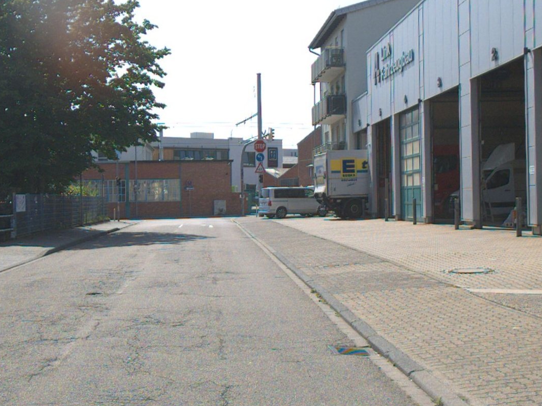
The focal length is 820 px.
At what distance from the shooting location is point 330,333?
9.70m

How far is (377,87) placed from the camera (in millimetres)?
42615

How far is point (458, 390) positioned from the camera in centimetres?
662

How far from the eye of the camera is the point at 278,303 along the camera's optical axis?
12.4 metres

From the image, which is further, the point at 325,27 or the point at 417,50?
the point at 325,27

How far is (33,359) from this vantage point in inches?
316

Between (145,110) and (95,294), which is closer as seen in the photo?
(95,294)

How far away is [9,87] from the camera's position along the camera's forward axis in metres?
34.3

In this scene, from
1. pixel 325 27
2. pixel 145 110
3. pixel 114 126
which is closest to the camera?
pixel 114 126

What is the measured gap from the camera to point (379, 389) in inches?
268

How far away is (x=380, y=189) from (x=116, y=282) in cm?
3131

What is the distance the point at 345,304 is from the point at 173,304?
250cm

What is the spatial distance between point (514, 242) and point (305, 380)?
14324 millimetres

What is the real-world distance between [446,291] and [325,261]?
643 centimetres

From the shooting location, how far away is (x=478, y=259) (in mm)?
17210

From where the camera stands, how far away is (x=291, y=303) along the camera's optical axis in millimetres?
12405

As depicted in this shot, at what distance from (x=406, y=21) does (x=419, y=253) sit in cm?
1905

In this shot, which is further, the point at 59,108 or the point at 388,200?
the point at 388,200

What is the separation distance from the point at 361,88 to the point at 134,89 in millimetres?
15914

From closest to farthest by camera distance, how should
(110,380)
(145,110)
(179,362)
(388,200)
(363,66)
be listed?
(110,380), (179,362), (145,110), (388,200), (363,66)

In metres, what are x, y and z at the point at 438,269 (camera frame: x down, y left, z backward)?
(1.18, -3.08, -15.48)

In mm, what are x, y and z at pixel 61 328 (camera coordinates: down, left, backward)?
(1451, 2545, -9873)

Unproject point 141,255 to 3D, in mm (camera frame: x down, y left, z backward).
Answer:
(1352, 3510, -22251)
